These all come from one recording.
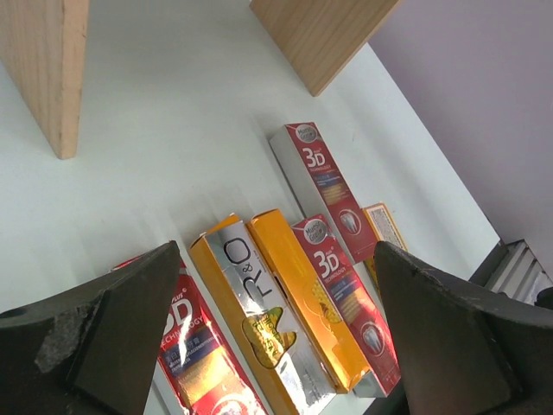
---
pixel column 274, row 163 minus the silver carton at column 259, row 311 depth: 5.6 inches
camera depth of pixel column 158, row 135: 14.7 inches
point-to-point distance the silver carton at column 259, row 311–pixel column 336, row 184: 7.9 inches
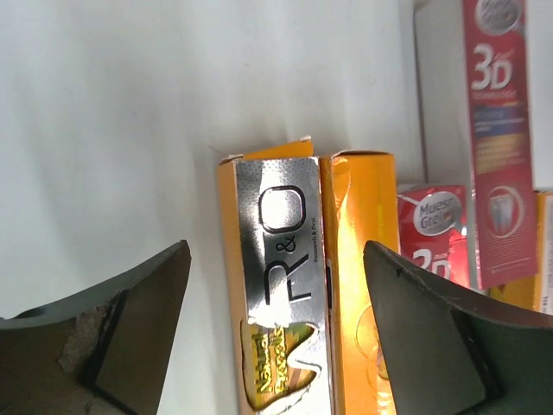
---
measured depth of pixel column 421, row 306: 3.6 inches
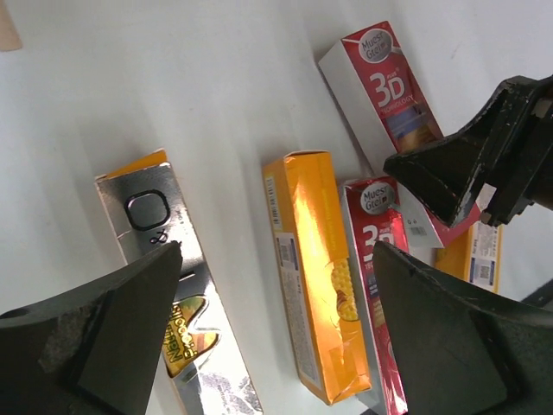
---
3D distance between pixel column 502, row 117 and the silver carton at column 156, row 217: 8.5 inches
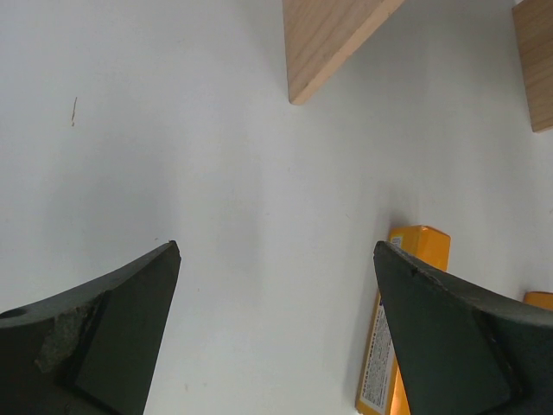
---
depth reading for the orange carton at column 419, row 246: 12.9 inches
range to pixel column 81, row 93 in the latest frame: 11.0 inches
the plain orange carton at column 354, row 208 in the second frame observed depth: 7.2 inches
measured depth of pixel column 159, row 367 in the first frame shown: 9.8 inches
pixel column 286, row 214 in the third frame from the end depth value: 6.9 inches
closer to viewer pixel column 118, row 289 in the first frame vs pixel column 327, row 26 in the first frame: pixel column 118, row 289 in the first frame
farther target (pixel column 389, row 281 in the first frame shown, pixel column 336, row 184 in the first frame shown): pixel column 336, row 184 in the first frame shown
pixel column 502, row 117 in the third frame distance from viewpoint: 7.5 inches
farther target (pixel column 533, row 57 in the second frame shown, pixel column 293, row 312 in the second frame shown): pixel column 533, row 57 in the second frame shown
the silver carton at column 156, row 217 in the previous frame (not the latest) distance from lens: 8.4 inches
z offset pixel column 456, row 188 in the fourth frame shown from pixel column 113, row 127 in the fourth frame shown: 5.3 inches
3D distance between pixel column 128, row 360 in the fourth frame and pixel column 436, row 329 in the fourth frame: 3.5 inches
